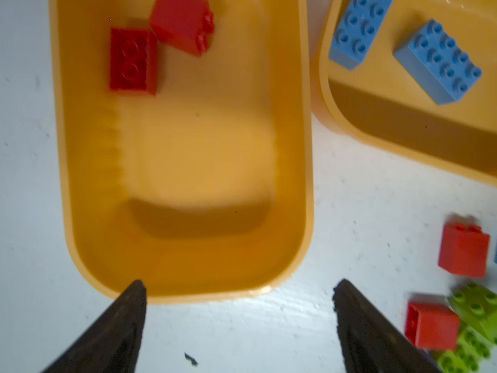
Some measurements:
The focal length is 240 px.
Q1. How far should the hand move laterally to line up with the small red lego at <463, 258> in centimetres?
A1. right 20.8

Q2. If the hand keeps moving straight where it points, how far until the fingertips are level with the small red lego at <463, 258> in centimetres? Number only.
A2. 9.2

Q3. distance from camera to the small green brick at <484, 310> in centimetres? Number only.
A3. 21.0

Q4. Is the tool tip left of the small green brick at <484, 310>?
A4. Yes.

Q5. Up or down from the gripper's aim in the wrist cam: how far to the small green brick at <484, 310> in centimetres?
A5. down 12.0

